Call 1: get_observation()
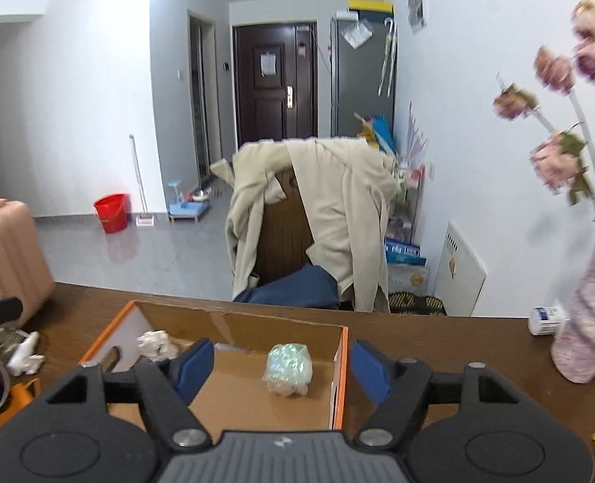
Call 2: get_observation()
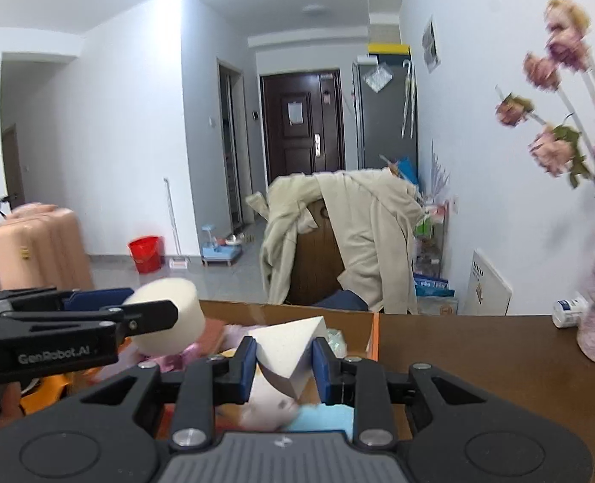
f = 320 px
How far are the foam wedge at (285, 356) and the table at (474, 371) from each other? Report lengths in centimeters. Somewhere around 37.5cm.
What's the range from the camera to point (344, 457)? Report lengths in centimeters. About 4.7cm from the camera.
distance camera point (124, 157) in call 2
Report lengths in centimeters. Roughly 264.1cm.
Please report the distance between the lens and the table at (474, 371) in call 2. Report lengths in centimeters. It's about 36.8cm away.
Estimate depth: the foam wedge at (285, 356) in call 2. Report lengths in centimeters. It's roughly 12.7cm from the lens.
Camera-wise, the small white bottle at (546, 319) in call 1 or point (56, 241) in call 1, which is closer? It's the small white bottle at (546, 319) in call 1.
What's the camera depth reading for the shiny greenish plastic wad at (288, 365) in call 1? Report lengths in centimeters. Maybe 35.6cm.
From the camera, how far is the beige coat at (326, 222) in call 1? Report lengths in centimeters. Close to 95.1cm.
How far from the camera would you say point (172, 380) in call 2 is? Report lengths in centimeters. Around 8.3cm.
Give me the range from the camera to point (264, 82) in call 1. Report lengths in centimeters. Close to 401.5cm.
